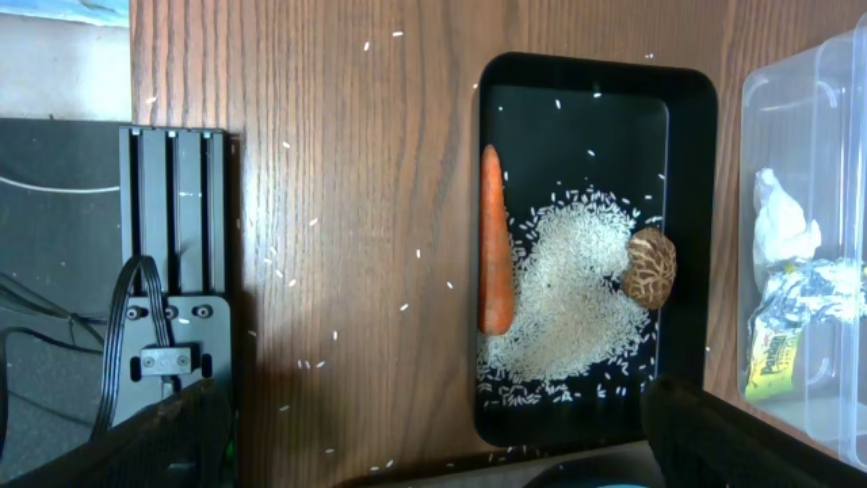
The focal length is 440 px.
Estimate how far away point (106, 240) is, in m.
0.308
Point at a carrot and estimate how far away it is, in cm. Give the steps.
Position in the image: (497, 285)
Opposite edges: (496, 334), (498, 160)
Apparent size = √((498 − 496)² + (334 − 160)²) = 174 px
True size ≈ 12.4 cm
Depth = focal length × true size / apparent size = 440 × 12.4 / 174 = 31.4 cm
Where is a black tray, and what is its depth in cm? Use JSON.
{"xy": [645, 124], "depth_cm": 35.4}
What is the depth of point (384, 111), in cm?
31.1
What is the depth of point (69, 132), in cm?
29.9
